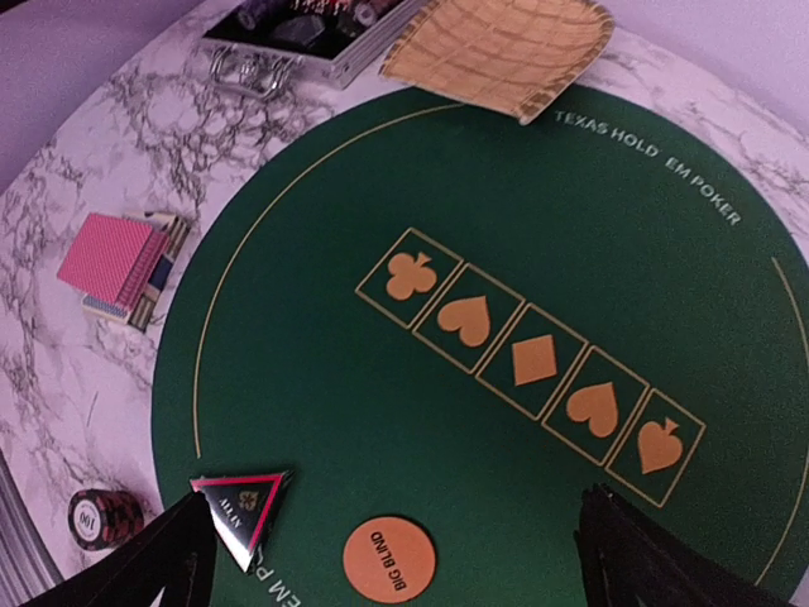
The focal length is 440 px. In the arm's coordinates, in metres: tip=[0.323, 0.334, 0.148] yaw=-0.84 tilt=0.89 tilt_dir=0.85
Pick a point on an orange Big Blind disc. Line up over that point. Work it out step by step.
Orange Big Blind disc: at (388, 560)
Where the gripper would land: (434, 502)
Gap right in the picture ~ -0.025 m
Gap up in the picture ~ -0.033 m
Picture right, in the arm's axes = (cos(yaw), sin(yaw)) = (cos(-0.84), sin(-0.84)) = (0.667, -0.745)
Picture up, in the arm's axes = (-sin(yaw), cos(yaw)) = (0.745, 0.667)
Move = gap right * picture right + gap up * picture up = -0.025 * (0.667, -0.745) + (-0.033) * (0.745, 0.667) = (-0.041, -0.003) m
Target = tip + move = (0.323, 0.334) + (-0.041, -0.003) = (0.282, 0.331) m
Distance to move = sqrt((-0.041)**2 + (-0.003)**2) = 0.041 m
Lined up before the move (within 0.02 m)? 0.041 >= 0.02, so no
